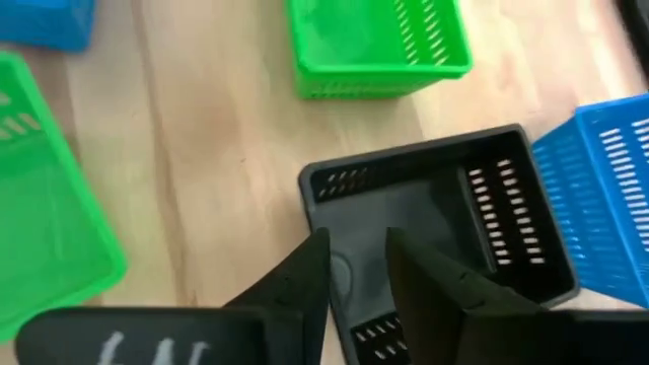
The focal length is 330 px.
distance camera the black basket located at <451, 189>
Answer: ~9.8 inches
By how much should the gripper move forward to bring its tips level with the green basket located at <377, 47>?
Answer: ~7.2 inches
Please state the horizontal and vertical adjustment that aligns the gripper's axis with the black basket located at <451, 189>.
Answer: right: 3.3 inches; down: 1.4 inches
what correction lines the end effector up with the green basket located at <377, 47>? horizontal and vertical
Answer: right: 1.2 inches; up: 2.6 inches
